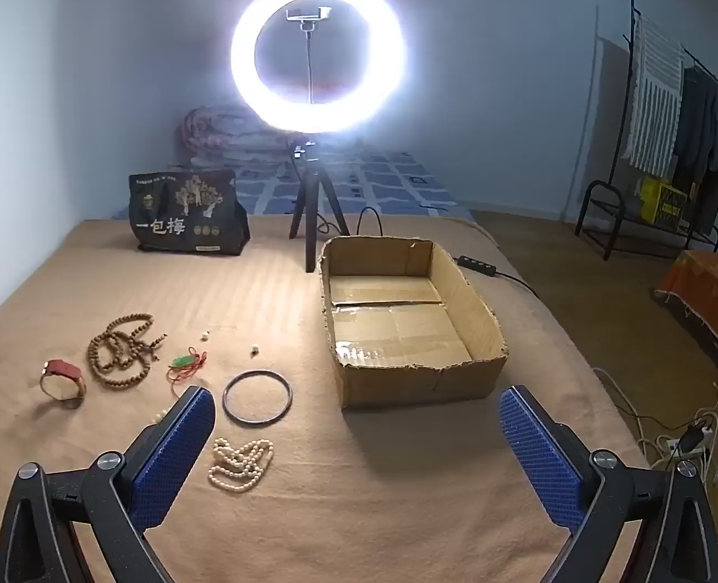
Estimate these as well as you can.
Estimate the extra distance from the camera to pixel column 158, row 286 compared with pixel column 308, row 47.
(A) 3.7 centimetres
(B) 6.3 centimetres
(B)
Estimate the extra distance from the camera to pixel column 641, row 377 compared with pixel column 405, row 504.
(A) 35.0 centimetres
(B) 54.5 centimetres
(B)
Estimate the extra distance from the camera to pixel column 425, row 348 compared with pixel column 185, row 516.
(A) 76.9 centimetres
(B) 29.8 centimetres
(C) 18.5 centimetres
(D) 47.9 centimetres
(C)
Can you tell if pixel column 410, row 44 is more than 59 centimetres away from the camera?
(A) Yes
(B) No
(A)
Please determine how far apart pixel column 425, row 348 and pixel column 405, row 504 are.
(A) 13.0 centimetres
(B) 18.9 centimetres
(B)
Estimate the distance that separates pixel column 158, row 286 and pixel column 410, row 44.
(A) 113.6 centimetres
(B) 166.8 centimetres
(B)
what is distance between pixel column 641, row 377 and pixel column 308, row 47
(A) 230.6 centimetres
(B) 122.8 centimetres
(C) 65.4 centimetres
(B)
